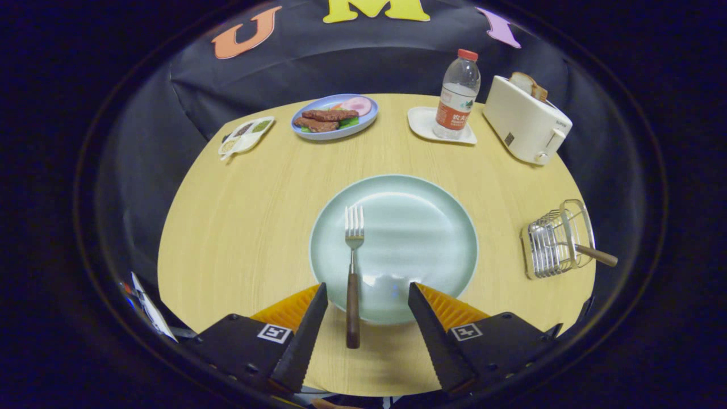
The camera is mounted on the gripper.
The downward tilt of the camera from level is 61°.
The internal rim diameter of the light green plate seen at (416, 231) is 20 centimetres.
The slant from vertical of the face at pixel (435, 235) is 86°.
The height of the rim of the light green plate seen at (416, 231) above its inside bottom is 2 centimetres.
